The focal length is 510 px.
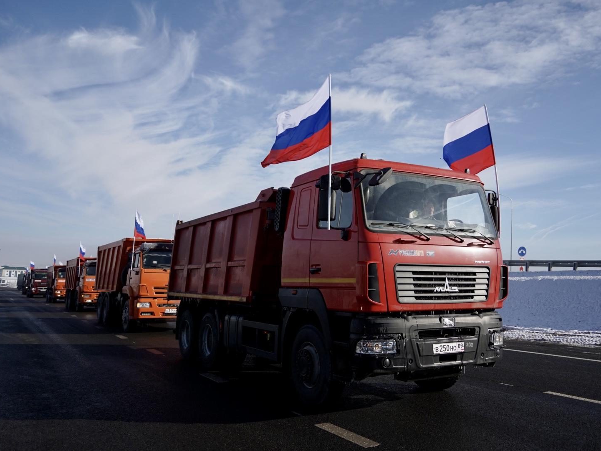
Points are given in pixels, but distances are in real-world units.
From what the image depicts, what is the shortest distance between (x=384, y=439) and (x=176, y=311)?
10.9 m

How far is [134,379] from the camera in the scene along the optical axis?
765 centimetres

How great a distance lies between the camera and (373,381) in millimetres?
7571

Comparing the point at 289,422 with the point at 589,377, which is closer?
the point at 289,422

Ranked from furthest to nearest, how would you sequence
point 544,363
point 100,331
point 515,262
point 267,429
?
point 515,262 → point 100,331 → point 544,363 → point 267,429

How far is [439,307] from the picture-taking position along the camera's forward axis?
5.64 metres

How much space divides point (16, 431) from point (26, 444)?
1.56 feet

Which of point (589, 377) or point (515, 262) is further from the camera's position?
point (515, 262)

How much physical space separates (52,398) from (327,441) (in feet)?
12.5

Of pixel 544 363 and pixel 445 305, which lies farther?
pixel 544 363

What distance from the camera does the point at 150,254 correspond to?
1453cm

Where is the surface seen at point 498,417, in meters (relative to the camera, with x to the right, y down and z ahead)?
(2.10, 2.03, 5.41)

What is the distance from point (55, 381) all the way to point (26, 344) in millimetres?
5045

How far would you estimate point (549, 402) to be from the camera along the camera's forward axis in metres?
6.03

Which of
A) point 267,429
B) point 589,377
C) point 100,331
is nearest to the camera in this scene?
point 267,429

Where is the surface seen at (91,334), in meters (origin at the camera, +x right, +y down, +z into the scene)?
(-5.77, 3.01, 14.23)

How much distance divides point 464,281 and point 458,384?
2.13 metres

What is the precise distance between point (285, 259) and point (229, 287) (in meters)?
1.92

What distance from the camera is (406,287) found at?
215 inches

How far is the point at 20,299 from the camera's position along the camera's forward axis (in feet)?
144

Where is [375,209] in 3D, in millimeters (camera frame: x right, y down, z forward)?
(841, -179, 5718)

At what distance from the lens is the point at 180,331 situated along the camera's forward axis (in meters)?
10.5

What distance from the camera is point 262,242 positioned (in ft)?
25.5
